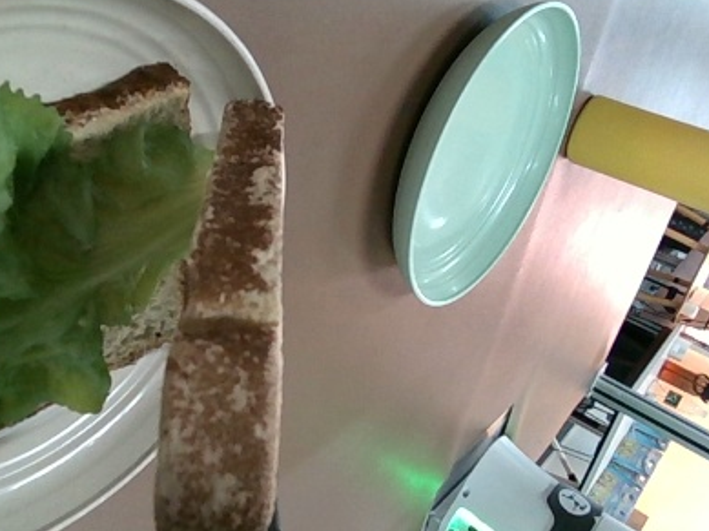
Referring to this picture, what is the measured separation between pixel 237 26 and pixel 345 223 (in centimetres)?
14.8

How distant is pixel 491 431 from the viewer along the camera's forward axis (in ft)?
3.00

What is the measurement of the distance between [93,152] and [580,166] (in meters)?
0.59

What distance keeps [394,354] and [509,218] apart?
0.432 feet

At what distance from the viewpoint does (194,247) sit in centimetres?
13.8

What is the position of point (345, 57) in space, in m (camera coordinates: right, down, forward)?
(-0.005, -0.094, 0.319)

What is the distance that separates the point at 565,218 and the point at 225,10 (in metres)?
0.57

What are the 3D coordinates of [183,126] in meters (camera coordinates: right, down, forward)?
(-0.057, -0.046, 0.231)

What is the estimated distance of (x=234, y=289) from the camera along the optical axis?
13.0 centimetres

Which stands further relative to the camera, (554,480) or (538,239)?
(554,480)

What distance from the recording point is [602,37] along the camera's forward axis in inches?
23.52

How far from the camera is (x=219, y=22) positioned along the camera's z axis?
21.2 cm

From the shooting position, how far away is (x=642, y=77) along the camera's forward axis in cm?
75.9

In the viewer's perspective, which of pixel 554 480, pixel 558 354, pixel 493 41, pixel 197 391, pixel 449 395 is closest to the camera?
pixel 197 391

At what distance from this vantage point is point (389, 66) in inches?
13.87

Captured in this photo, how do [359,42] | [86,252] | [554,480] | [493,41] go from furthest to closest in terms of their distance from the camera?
[554,480] > [493,41] > [359,42] > [86,252]

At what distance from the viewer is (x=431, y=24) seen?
36.8cm

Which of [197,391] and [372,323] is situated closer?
[197,391]

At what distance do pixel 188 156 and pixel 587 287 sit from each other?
87.5 cm

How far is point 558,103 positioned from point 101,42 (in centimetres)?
37.5

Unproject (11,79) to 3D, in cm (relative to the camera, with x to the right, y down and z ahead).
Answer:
(-9.6, -5.2, 18.6)

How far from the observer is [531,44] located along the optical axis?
450mm

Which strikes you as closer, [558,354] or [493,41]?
[493,41]
